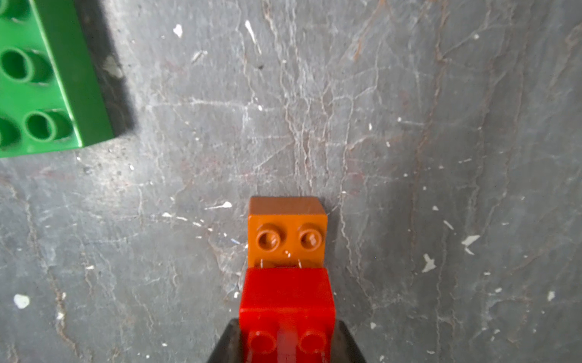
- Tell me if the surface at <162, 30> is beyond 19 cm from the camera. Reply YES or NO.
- NO
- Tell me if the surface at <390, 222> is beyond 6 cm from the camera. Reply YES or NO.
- YES
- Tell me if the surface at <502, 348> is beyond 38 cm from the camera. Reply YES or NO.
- NO
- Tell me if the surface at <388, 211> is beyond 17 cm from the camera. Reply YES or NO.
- NO
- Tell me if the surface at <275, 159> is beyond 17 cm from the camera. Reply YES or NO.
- NO
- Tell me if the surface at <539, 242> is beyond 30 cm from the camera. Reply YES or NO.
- NO
